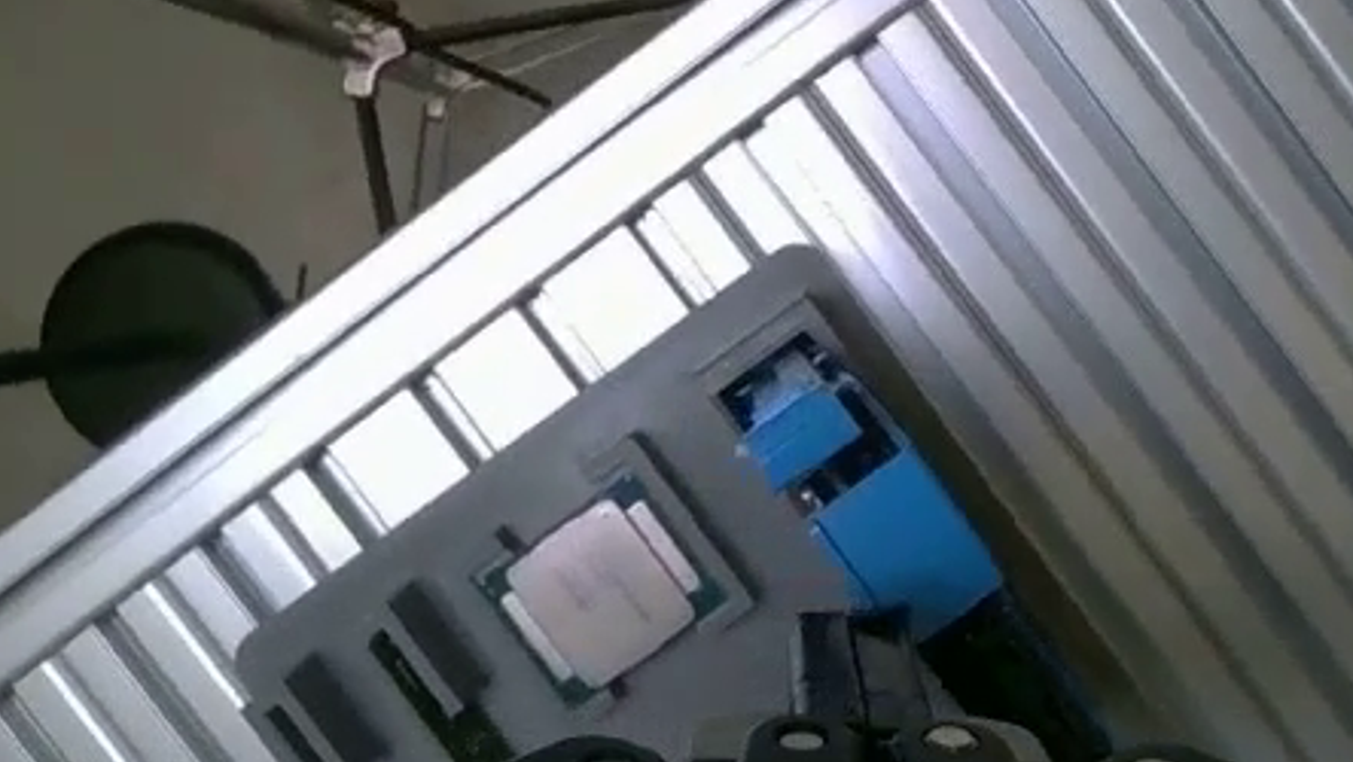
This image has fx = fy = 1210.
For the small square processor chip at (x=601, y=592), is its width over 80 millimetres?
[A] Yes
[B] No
[B]
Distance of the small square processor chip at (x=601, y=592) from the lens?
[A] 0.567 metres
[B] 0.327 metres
[B]
